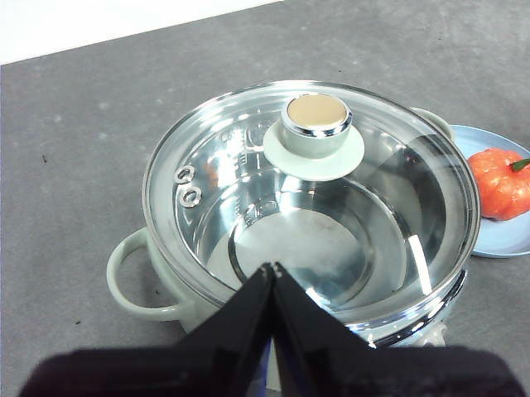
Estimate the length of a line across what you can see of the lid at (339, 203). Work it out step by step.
True size: about 23.2 cm
Edge pixels: (145, 175), (477, 223)
Size in the image = sqrt((477 - 145)^2 + (223 - 175)^2) = 335 px
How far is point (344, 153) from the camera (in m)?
0.243
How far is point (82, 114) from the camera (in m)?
0.552
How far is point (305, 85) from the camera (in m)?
0.345
